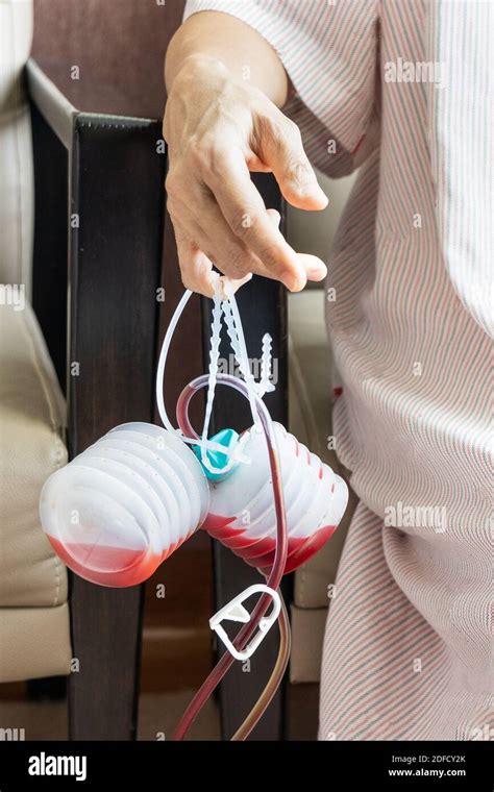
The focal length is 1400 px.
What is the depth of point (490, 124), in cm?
141.3
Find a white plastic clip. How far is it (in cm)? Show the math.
Pixel: (245, 617)
Edge pixels: (224, 644), (271, 589)
Span in the image = √((271 - 224)² + (644 - 589)²) = 72 px
Real span ≈ 5.2 cm
Distance from the camera = focal length × real span / span in the image = 1400 × 5.2 / 72 = 101.1 cm
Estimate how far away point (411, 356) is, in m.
1.48
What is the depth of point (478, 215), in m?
1.40
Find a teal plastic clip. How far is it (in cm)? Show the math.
Pixel: (218, 455)
Edge pixels: (210, 480), (228, 429)
Span in the image = √((228 - 210)² + (480 - 429)²) = 54 px
Real span ≈ 4.1 cm
Distance from the camera = focal length × real span / span in the image = 1400 × 4.1 / 54 = 106.3 cm
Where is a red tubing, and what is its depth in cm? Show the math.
Pixel: (279, 540)
Edge pixels: (182, 737), (242, 380)
Span in the image = √((242 - 182)² + (737 - 380)²) = 362 px
Real span ≈ 26.9 cm
Distance from the camera = focal length × real span / span in the image = 1400 × 26.9 / 362 = 104.0 cm
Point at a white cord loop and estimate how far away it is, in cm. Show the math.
Pixel: (240, 359)
Edge pixels: (215, 471), (217, 273)
Span in the image = √((217 - 215)² + (471 - 273)²) = 198 px
Real span ≈ 15.1 cm
Distance from the camera = focal length × real span / span in the image = 1400 × 15.1 / 198 = 106.8 cm
